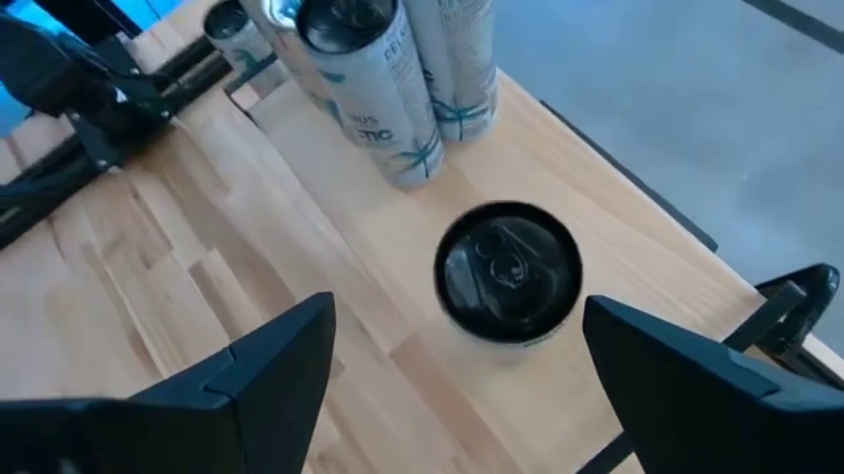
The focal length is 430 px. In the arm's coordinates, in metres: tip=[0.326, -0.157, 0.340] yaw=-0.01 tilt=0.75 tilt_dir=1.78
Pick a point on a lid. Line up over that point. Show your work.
Lid: at (508, 267)
Going straight down, the gripper lands at: (485, 334)
Offset right in the image: about 0.009 m
Offset up in the image: about 0.024 m
Image right, in the arm's axes = (cos(yaw), sin(yaw)) = (cos(-0.01), sin(-0.01)) = (1.000, -0.010)
Image up, in the arm's axes = (-sin(yaw), cos(yaw)) = (0.010, 1.000)
Move = offset right * image right + offset up * image up = 0.009 * (1.000, -0.010) + 0.024 * (0.010, 1.000) = (0.009, 0.024) m
New position = tip + move = (0.326, -0.157) + (0.009, 0.024) = (0.335, -0.133) m
Length of the move = sqrt(0.009^2 + 0.024^2) = 0.026 m
Already lined up (within 0.02 m)? 0.026 >= 0.02, so no
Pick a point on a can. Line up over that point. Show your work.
Can: at (356, 32)
Going straight down, the gripper lands at: (485, 334)
Offset right in the image: about -0.056 m
Offset up in the image: about 0.146 m
Image right, in the arm's axes = (cos(yaw), sin(yaw)) = (cos(-0.01), sin(-0.01)) = (1.000, -0.010)
Image up, in the arm's axes = (-sin(yaw), cos(yaw)) = (0.010, 1.000)
Move = offset right * image right + offset up * image up = -0.056 * (1.000, -0.010) + 0.146 * (0.010, 1.000) = (-0.055, 0.147) m
New position = tip + move = (0.326, -0.157) + (-0.055, 0.147) = (0.271, -0.010) m
Length of the move = sqrt((-0.055)^2 + 0.147^2) = 0.157 m
Already lined up (within 0.02 m)? 0.157 >= 0.02, so no
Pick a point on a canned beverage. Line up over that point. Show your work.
Canned beverage: at (232, 33)
Going straight down, the gripper lands at: (485, 334)
Offset right in the image: about -0.253 m
Offset up in the image: about 0.326 m
Image right, in the arm's axes = (cos(yaw), sin(yaw)) = (cos(-0.01), sin(-0.01)) = (1.000, -0.010)
Image up, in the arm's axes = (-sin(yaw), cos(yaw)) = (0.010, 1.000)
Move = offset right * image right + offset up * image up = -0.253 * (1.000, -0.010) + 0.326 * (0.010, 1.000) = (-0.250, 0.329) m
New position = tip + move = (0.326, -0.157) + (-0.250, 0.329) = (0.076, 0.172) m
Length of the move = sqrt((-0.250)^2 + 0.329^2) = 0.413 m
Already lined up (within 0.02 m)? 0.413 >= 0.02, so no
